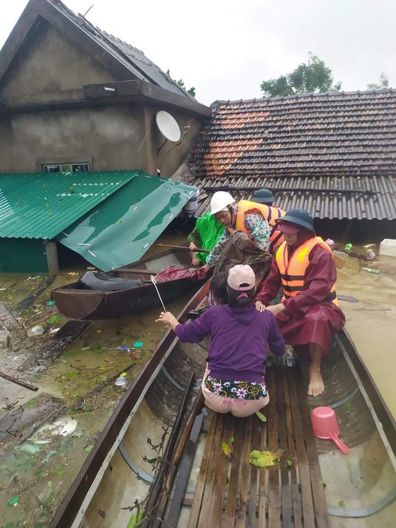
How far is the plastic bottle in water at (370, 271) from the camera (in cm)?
767.4
